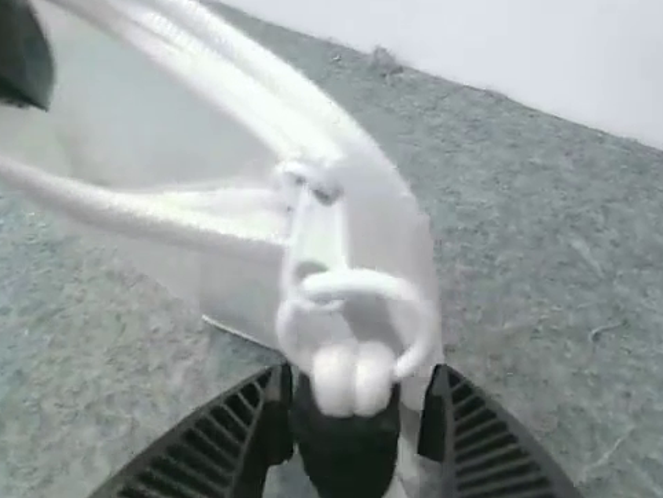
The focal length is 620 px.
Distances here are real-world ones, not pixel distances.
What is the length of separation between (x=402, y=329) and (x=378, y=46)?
42.3 cm

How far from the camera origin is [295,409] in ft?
0.398

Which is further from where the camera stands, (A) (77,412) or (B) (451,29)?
(B) (451,29)

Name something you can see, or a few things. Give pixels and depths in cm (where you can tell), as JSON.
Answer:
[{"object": "slider", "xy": [304, 183], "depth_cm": 11.2}, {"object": "pouch", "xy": [165, 146]}]

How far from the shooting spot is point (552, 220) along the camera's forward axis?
34.1cm

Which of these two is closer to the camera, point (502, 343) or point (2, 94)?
point (2, 94)

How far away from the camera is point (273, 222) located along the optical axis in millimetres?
117

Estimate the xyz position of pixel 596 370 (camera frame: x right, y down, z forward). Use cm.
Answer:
(11.6, 5.3, 26.9)

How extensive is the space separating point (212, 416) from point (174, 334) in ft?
0.646

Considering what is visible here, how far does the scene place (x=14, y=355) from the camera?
29.5cm

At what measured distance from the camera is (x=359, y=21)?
0.507 m

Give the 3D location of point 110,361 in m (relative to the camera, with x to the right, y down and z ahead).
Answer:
(-0.102, 0.052, 0.289)

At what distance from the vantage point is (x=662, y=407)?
0.835ft

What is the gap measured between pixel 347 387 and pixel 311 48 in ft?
1.411

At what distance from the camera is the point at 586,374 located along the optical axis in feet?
0.879

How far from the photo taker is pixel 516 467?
95 mm

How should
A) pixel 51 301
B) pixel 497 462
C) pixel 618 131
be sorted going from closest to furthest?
pixel 497 462
pixel 51 301
pixel 618 131

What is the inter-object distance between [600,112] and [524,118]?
0.051 meters
